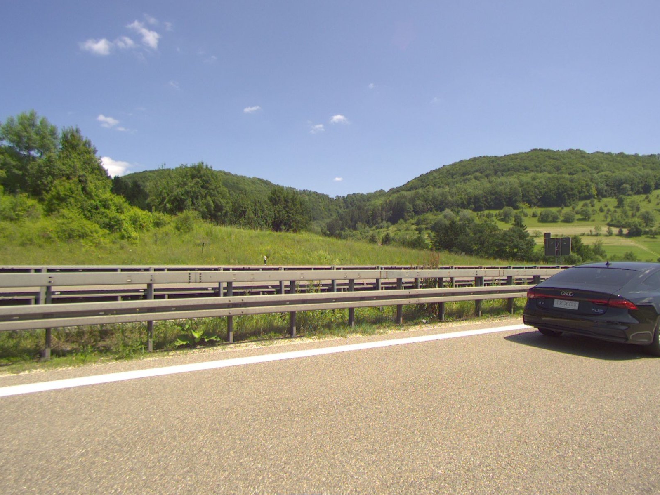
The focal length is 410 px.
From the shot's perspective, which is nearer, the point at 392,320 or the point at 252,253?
the point at 392,320

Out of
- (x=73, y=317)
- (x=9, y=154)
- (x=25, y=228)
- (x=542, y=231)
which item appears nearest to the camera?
(x=73, y=317)

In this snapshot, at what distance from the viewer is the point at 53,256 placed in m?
23.6

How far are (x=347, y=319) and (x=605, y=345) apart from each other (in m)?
4.45

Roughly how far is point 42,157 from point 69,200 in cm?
1513

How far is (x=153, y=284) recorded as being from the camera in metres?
7.58

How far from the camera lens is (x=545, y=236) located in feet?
162

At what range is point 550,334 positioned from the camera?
7611 mm

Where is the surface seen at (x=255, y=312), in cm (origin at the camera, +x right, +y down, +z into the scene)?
(-149, 123, 794)

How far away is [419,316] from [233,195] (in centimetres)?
5645

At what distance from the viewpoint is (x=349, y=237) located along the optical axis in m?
40.2

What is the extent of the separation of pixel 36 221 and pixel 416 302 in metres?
26.6

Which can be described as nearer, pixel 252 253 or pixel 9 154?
pixel 252 253

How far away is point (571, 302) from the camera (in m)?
6.22

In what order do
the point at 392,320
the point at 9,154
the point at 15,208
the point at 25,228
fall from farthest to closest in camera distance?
the point at 9,154, the point at 15,208, the point at 25,228, the point at 392,320

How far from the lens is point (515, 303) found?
6900 millimetres

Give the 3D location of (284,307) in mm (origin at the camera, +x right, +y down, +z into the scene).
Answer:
(-820, 1020, 7154)

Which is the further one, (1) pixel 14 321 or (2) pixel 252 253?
(2) pixel 252 253

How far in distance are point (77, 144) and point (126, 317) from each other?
45.3 meters

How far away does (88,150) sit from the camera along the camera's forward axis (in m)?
43.9

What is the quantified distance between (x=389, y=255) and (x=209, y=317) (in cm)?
3107

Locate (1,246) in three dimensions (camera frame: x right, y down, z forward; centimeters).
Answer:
(-1959, -4, 2332)

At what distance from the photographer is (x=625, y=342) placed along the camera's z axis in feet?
20.2
